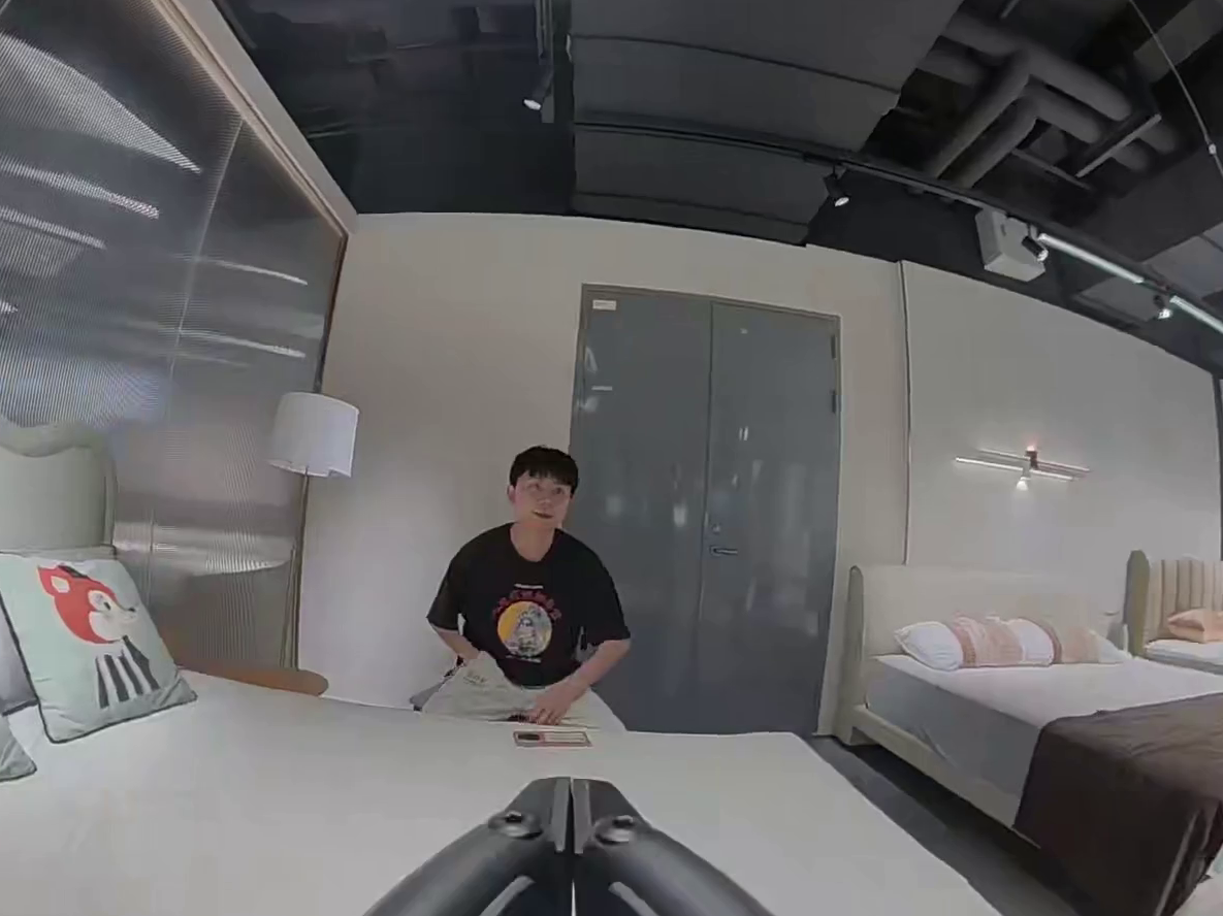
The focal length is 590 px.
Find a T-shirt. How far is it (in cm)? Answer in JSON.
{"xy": [542, 612], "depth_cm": 168.5}
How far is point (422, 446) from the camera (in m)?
2.889
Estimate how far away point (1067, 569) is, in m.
2.943
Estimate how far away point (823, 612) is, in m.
2.953
